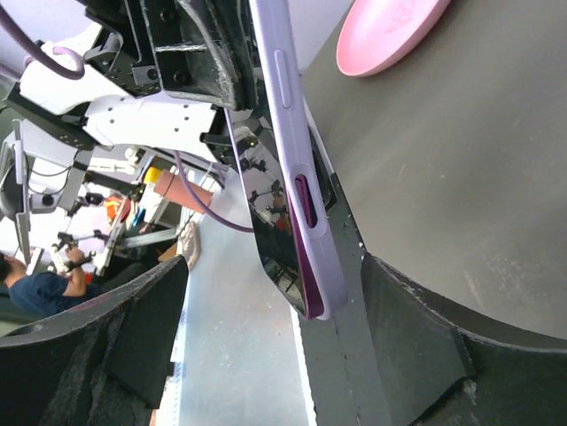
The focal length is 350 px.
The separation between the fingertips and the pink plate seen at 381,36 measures 0.427 m.
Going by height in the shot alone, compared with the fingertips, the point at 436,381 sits lower.
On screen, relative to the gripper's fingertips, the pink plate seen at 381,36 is higher.
